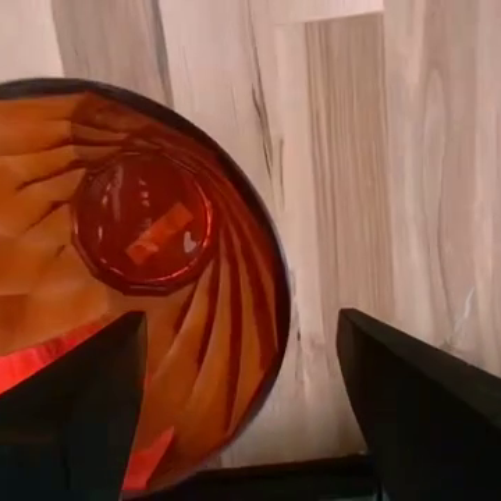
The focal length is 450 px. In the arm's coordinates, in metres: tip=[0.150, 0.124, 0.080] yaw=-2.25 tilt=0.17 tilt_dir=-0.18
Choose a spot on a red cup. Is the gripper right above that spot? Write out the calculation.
Red cup: at (70, 272)
Spot straight below the gripper: (245, 245)
Gap right in the image ≈ -0.077 m
Gap up in the image ≈ -0.011 m
Image right, in the arm's axes = (cos(yaw), sin(yaw)) = (cos(-2.25), sin(-2.25)) = (-0.628, -0.778)
Image up, in the arm's axes = (-sin(yaw), cos(yaw)) = (0.778, -0.628)
Move = gap right × image right + gap up × image up = -0.077 × (-0.628, -0.778) + (-0.011) × (0.778, -0.628) = (0.040, 0.067) m
Goal = tip + move = (0.150, 0.124) + (0.040, 0.067) = (0.190, 0.191) m
Length of the move = √(0.040² + 0.067²) = 0.078 m
Lined up (within 0.02 m)? 0.078 ≥ 0.02, so no
